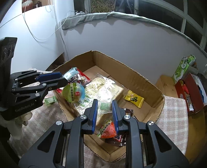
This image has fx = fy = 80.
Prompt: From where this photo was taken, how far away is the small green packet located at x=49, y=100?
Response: Looks like 19.5 cm.

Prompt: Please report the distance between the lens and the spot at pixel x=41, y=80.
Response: Its depth is about 12.5 cm.

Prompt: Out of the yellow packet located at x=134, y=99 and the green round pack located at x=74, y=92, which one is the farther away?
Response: The yellow packet lies farther out.

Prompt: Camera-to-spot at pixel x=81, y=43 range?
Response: Around 59.4 cm.

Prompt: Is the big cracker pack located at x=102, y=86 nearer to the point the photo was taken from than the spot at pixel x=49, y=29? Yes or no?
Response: Yes.

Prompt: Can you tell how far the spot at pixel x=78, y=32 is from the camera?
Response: Depth: 52.5 cm.

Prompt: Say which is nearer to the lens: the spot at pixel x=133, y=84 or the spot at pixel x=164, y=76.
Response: The spot at pixel x=133, y=84 is closer.

